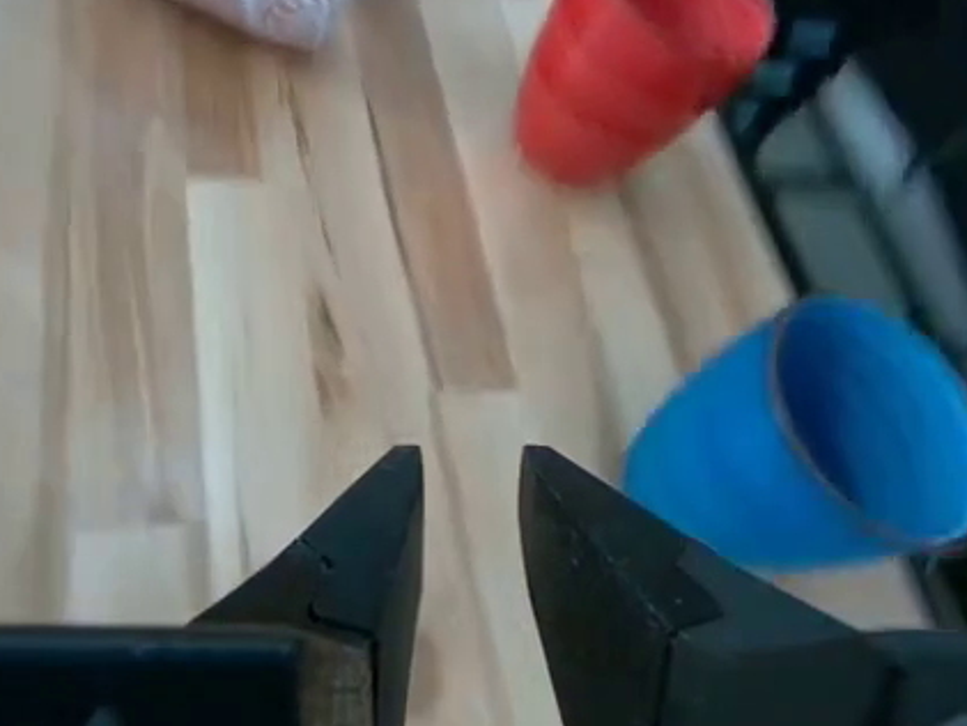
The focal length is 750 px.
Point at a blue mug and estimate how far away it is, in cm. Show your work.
Pixel: (777, 439)
Edge pixels: (779, 313), (825, 564)
Apparent span = sqrt((825 - 779)**2 + (564 - 313)**2) = 255 px
Physical span ~ 8.3 cm
Depth = focal length * physical span / apparent span = 750 * 8.3 / 255 = 24.4 cm
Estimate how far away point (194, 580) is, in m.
0.246
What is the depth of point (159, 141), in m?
0.318
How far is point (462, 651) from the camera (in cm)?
26.5
